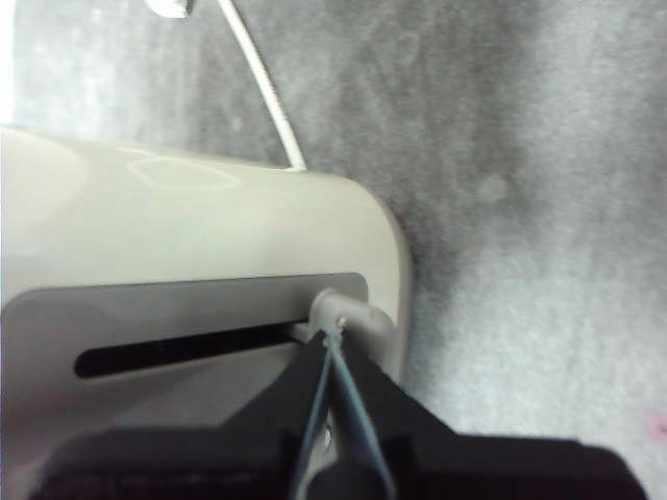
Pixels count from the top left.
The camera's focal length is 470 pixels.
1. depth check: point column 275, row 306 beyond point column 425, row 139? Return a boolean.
false
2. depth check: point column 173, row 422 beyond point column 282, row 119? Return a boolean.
false
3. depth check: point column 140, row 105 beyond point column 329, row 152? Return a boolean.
true
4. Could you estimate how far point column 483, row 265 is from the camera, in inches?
about 7.4 inches
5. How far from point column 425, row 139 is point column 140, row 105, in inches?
about 12.4 inches
